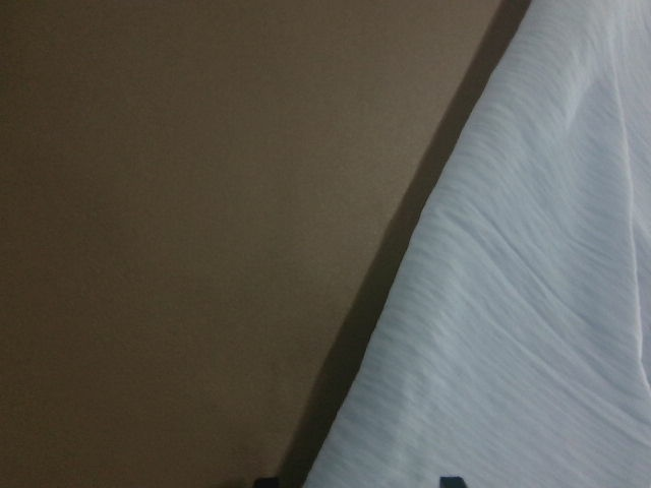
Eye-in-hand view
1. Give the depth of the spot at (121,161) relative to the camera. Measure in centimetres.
approx. 14.3 centimetres
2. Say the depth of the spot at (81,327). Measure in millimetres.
approx. 134 millimetres
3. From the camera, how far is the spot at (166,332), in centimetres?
approx. 14.5 centimetres
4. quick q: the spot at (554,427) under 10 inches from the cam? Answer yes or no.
yes
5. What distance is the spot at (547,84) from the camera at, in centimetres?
approx. 21.7 centimetres
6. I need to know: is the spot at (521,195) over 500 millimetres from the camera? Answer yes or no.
no
